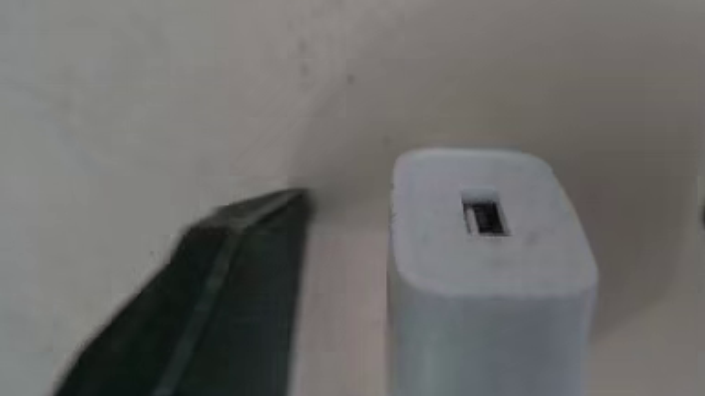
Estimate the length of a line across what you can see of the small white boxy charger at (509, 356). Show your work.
Actual span: about 2.3 cm
Edges: (384, 351), (583, 360)
Span in the image = sqrt((583 - 384)^2 + (360 - 351)^2) = 199 px
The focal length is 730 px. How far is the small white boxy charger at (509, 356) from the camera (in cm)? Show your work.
Distance = focal length * actual span / span in the image = 730 * 2.3 / 199 = 8.4 cm
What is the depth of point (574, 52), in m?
0.10
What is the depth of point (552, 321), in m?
0.08
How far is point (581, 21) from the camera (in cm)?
10.1
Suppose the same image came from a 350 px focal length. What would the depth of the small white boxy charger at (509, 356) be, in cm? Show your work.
Distance = focal length * actual span / span in the image = 350 * 2.3 / 199 = 4.0 cm
